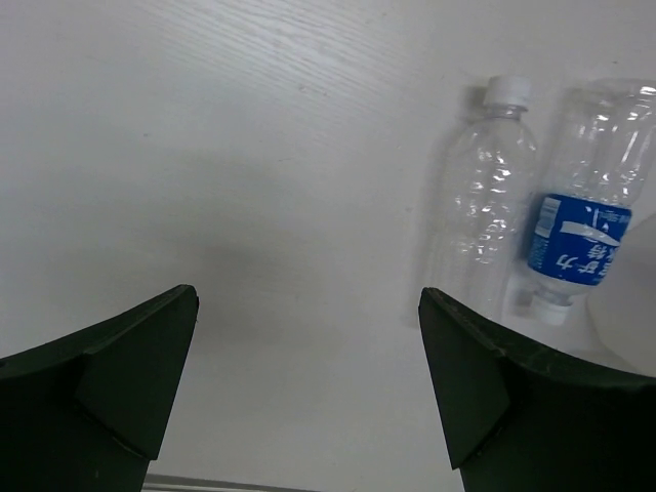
If the gripper sweeps from the far right of the camera view to the far left, does it pass the white cap @ <506, 89> before or after passing its current position?
Answer: before
Rotate this image 180 degrees: would the white cap @ <506, 89> then appear higher than the bottle @ <486, 185>?
Answer: no
